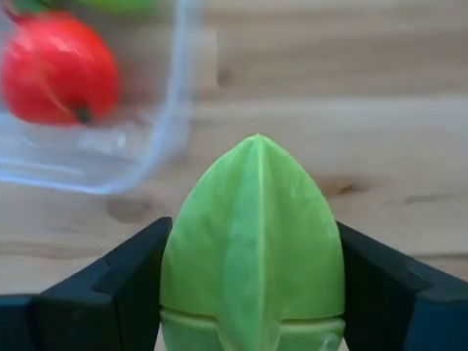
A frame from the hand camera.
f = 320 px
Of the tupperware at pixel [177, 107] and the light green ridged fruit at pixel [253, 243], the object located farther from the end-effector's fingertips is the tupperware.
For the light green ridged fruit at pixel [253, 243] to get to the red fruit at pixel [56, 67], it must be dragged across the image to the left.
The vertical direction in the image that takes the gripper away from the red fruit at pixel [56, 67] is down.
